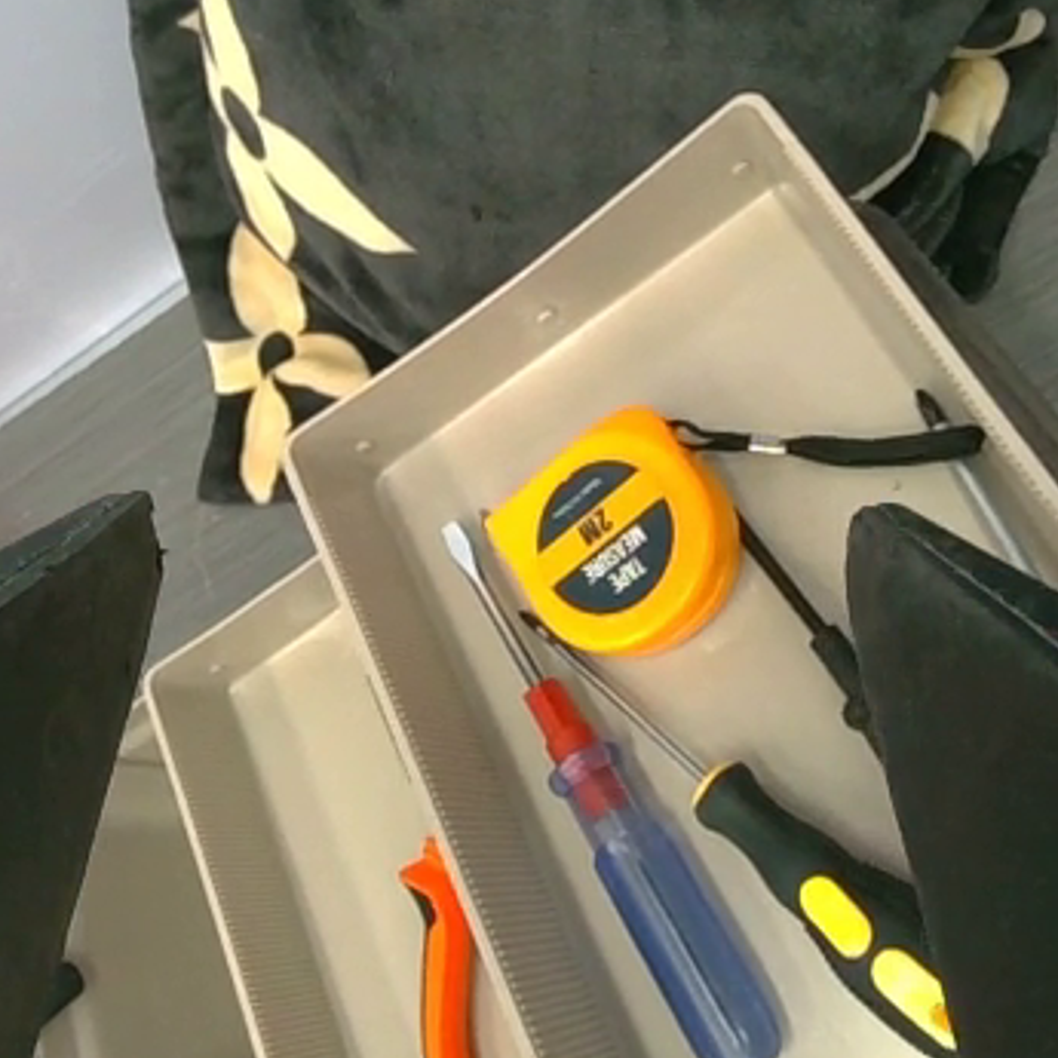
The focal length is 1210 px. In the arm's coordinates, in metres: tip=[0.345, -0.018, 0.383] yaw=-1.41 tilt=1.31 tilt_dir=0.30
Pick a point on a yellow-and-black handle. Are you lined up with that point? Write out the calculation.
Yellow-and-black handle: pixel (854, 906)
Spot straight below the gripper: (973, 771)
Gap right in the image ≈ 0.001 m
Gap up in the image ≈ -0.045 m
Image right, in the arm's axes = (cos(yaw), sin(yaw)) = (cos(-1.41), sin(-1.41)) = (0.160, -0.987)
Image up, in the arm's axes = (-sin(yaw), cos(yaw)) = (0.987, 0.160)
Move = gap right × image right + gap up × image up = 0.001 × (0.160, -0.987) + (-0.045) × (0.987, 0.160) = (-0.044, -0.008) m
Goal = tip + move = (0.345, -0.018) + (-0.044, -0.008) = (0.301, -0.026) m
Length of the move = √((-0.044)² + (-0.008)²) = 0.045 m
Lined up (within 0.02 m)? 0.045 ≥ 0.02, so no
